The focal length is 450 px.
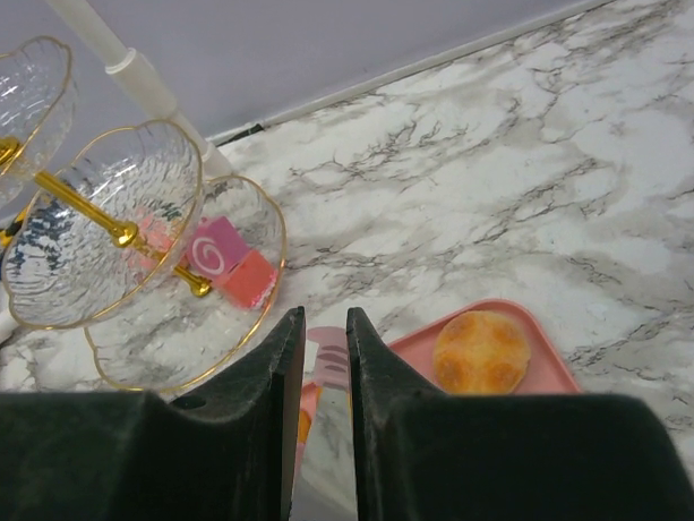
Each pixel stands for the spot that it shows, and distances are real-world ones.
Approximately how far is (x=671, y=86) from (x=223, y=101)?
47.6 cm

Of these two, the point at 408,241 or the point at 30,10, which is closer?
the point at 408,241

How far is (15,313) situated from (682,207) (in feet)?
1.700

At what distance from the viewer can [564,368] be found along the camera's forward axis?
304mm

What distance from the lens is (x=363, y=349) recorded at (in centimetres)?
10.3

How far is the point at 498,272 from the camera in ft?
1.203

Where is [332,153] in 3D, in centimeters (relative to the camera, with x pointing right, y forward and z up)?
(-1.7, 49.7, 12.0)

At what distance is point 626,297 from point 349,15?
0.388 metres

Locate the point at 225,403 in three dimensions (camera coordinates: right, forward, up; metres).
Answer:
(-0.020, 0.073, -0.024)

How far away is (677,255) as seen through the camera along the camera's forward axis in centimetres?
32.4

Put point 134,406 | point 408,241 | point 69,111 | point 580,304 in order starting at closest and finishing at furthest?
1. point 134,406
2. point 69,111
3. point 580,304
4. point 408,241

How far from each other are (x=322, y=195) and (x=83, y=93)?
32.4cm

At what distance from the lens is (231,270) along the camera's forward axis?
1.326ft

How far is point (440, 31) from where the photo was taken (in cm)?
49.9

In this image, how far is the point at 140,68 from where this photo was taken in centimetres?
40.2

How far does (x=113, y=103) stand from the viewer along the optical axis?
545 mm

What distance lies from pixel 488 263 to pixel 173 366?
1.041ft

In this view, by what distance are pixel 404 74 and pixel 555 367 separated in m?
0.372

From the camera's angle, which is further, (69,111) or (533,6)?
(533,6)

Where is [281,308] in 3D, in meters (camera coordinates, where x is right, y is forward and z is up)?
(-0.063, 0.427, -0.046)

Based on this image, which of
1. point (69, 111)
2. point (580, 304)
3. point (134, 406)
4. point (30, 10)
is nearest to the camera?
point (134, 406)

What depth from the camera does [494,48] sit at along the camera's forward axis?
1.583ft

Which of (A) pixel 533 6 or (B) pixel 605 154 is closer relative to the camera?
(B) pixel 605 154
